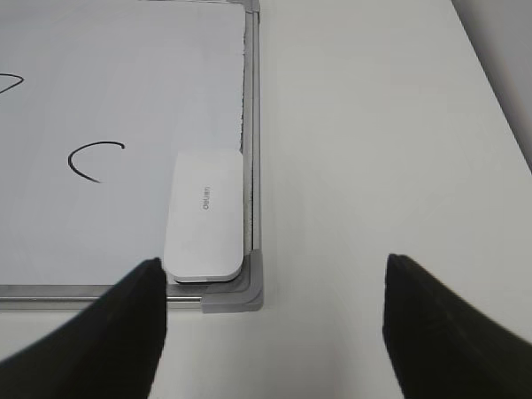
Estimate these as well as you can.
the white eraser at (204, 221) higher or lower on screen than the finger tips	higher
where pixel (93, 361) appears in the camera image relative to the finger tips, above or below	below
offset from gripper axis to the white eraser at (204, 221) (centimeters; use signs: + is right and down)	[-5.3, 9.0]
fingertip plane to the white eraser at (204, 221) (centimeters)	21.1
